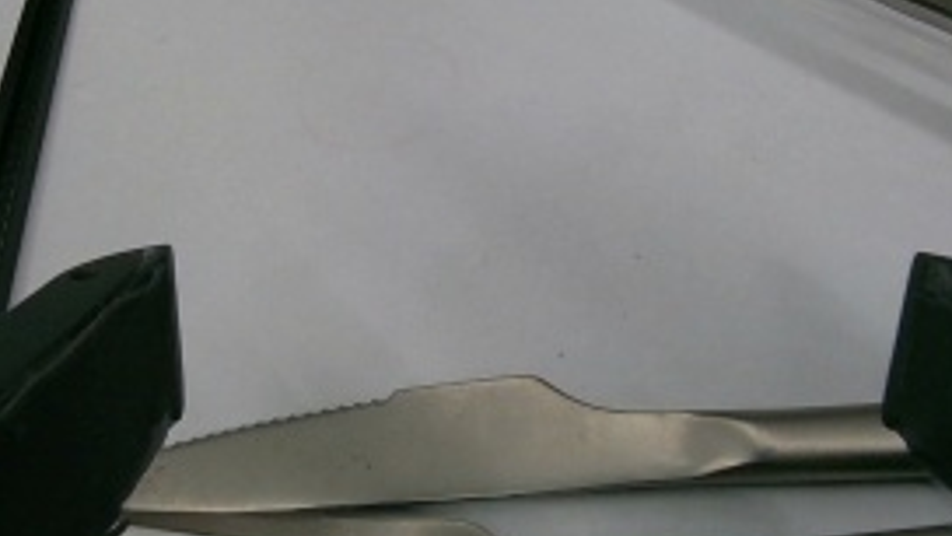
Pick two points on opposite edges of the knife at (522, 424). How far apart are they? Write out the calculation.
Physical size ~ 1.9 cm
Endpoints: (520, 376), (526, 491)
Apparent size = sqrt((526 - 520)**2 + (491 - 376)**2) = 115 px
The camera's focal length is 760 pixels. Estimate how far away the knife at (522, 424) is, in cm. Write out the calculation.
Depth = focal length * physical size / apparent size = 760 * 1.9 / 115 = 12.6 cm
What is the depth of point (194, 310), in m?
0.152
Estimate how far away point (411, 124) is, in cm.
17.5
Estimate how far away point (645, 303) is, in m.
0.140
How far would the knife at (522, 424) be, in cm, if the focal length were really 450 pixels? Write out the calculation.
Depth = focal length * physical size / apparent size = 450 * 1.9 / 115 = 7.4 cm
